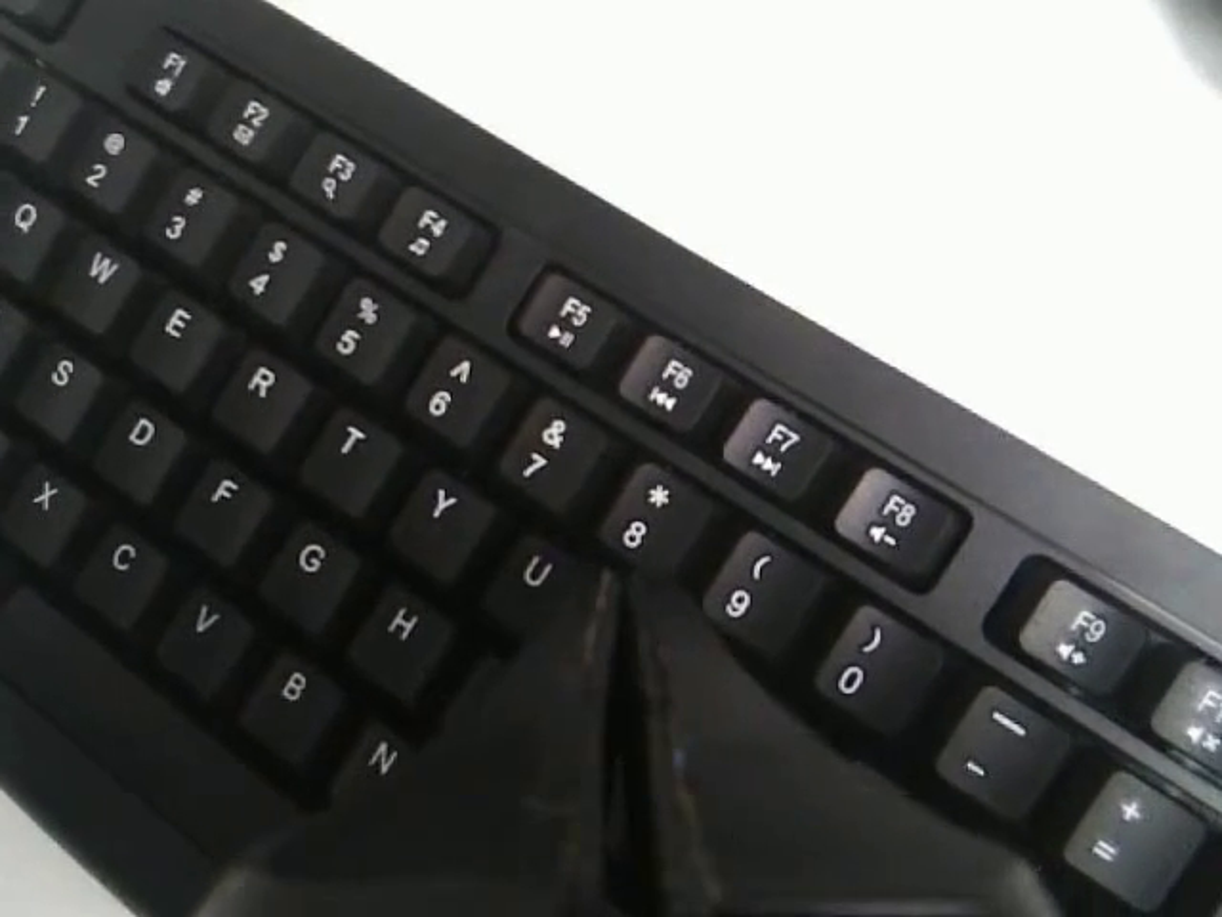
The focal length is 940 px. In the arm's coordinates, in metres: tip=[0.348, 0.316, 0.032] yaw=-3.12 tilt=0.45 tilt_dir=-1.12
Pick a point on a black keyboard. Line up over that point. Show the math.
Black keyboard: at (346, 373)
Spot straight below the gripper: (645, 653)
Gap right in the image ≈ -0.051 m
Gap up in the image ≈ 0.042 m
Image right, in the arm's axes = (cos(yaw), sin(yaw)) = (cos(-3.12), sin(-3.12)) = (-1.000, -0.022)
Image up, in the arm's axes = (-sin(yaw), cos(yaw)) = (0.022, -1.000)
Move = gap right × image right + gap up × image up = -0.051 × (-1.000, -0.022) + 0.042 × (0.022, -1.000) = (0.052, -0.041) m
Goal = tip + move = (0.348, 0.316) + (0.052, -0.041) = (0.400, 0.275) m
Distance to move = √(0.052² + (-0.041)²) = 0.066 m
Lined up before moving (within 0.02 m)? 0.066 ≥ 0.02, so no
